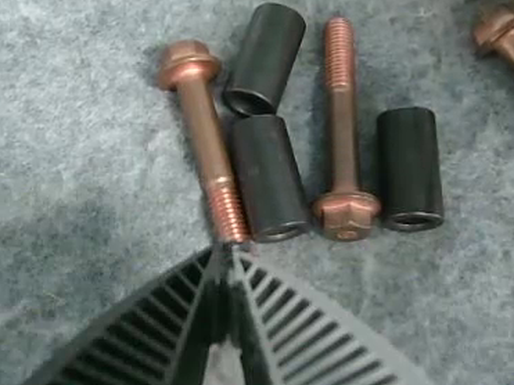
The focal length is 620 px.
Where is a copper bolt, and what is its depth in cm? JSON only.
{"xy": [189, 65], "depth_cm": 18.9}
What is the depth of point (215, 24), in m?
0.210
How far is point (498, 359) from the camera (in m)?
0.172
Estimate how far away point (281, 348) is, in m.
0.093
